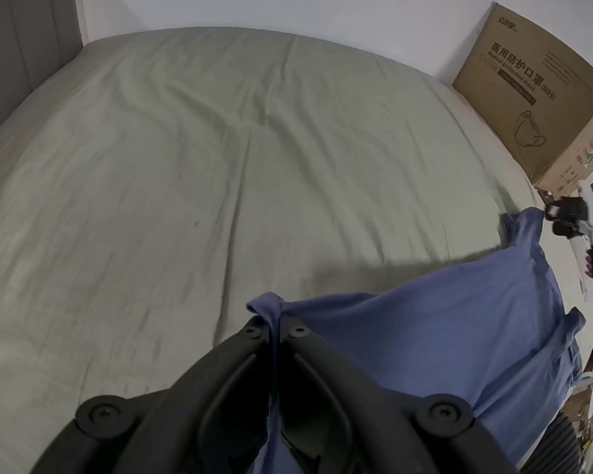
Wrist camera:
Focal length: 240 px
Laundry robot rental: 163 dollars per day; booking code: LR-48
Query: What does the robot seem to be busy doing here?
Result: It seems to be handling a piece of fabric, perhaps to spread or fold it.
Query: Using depth, how far is the blue shirt seen at 439,337 from the green bedsheet seen at 173,177, in cm?
Result: Estimated: 33.1 cm.
Query: Work out how far the spot at 457,262 is from the spot at 200,56. Use cm.
Result: Somewhere around 60.3 cm.
Query: Which of these two is further from the camera: the blue shirt seen at 439,337, the spot at 443,89?
Result: The spot at 443,89, by depth.
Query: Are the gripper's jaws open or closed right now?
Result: Closed, pinching something
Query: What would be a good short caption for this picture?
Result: Gripper holding blue cloth over a bed
Query: What's the camera's distance to the green bedsheet seen at 173,177, in cm?
Result: It's roughly 22.8 cm from the lens.
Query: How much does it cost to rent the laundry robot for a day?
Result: 163 dollars
